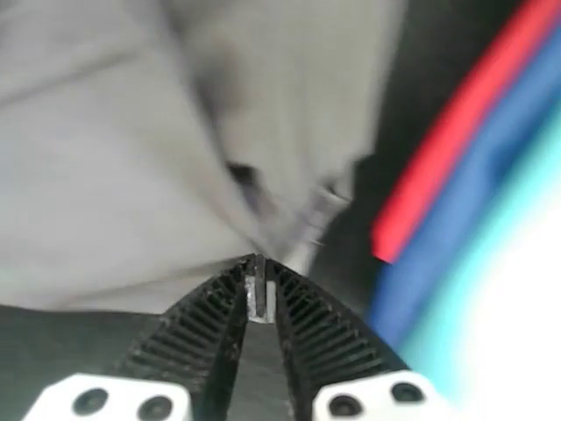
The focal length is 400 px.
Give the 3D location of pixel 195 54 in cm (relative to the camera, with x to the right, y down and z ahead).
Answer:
(-2.5, -4.5, 12.1)

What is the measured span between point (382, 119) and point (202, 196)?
65 mm

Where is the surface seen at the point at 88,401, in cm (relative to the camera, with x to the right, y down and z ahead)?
(-3.6, 3.7, 7.6)

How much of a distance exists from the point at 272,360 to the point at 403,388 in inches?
3.62

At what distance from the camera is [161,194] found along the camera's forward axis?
135 millimetres

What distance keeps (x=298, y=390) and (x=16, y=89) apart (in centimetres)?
11.7

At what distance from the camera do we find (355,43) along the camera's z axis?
0.118 m

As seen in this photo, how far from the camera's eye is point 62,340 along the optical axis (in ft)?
0.517

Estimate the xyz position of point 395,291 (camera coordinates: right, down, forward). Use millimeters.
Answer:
(37, 27, 124)

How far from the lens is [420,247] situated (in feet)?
0.393

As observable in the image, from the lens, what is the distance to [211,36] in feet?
0.389

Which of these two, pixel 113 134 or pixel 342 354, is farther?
pixel 113 134

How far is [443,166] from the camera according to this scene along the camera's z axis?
0.388 feet

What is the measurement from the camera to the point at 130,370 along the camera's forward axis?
83mm

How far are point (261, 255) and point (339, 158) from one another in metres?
0.042

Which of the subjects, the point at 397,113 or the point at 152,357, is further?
the point at 397,113

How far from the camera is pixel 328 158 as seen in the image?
0.430 ft

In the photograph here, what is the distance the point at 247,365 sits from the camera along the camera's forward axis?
0.164m

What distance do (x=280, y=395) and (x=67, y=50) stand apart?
150 mm

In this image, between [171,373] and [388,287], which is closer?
[171,373]

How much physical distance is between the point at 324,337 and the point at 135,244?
76 mm
